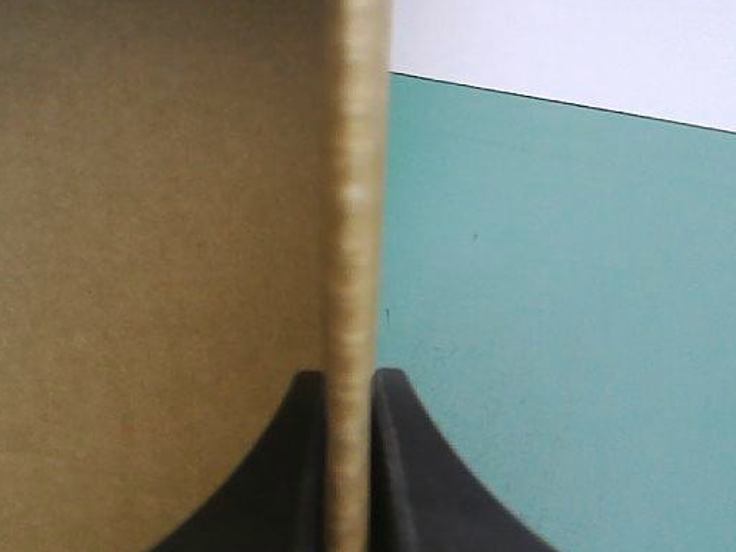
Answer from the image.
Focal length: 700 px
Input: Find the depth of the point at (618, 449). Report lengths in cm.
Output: I'd say 45.1 centimetres.
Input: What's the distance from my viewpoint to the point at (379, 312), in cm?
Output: Close to 50.0 centimetres.
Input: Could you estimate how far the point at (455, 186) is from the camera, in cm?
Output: Looks like 54.6 centimetres.
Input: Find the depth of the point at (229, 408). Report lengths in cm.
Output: Its depth is about 16.2 centimetres.
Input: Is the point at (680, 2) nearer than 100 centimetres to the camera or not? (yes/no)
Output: Yes.
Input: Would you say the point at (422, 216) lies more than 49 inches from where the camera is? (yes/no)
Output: No.
